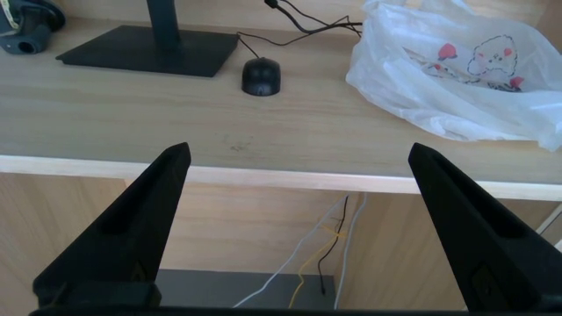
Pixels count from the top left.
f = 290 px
What's nearer the camera in this picture, the bag or the mouse? Answer: Comparing how far the bag and the mouse are from the camera, the nearer is the mouse.
To grasp the mouse, what opening width is needed? Measure in inches. No need to be exact. Answer: The width across the mouse works out to 2 inches.
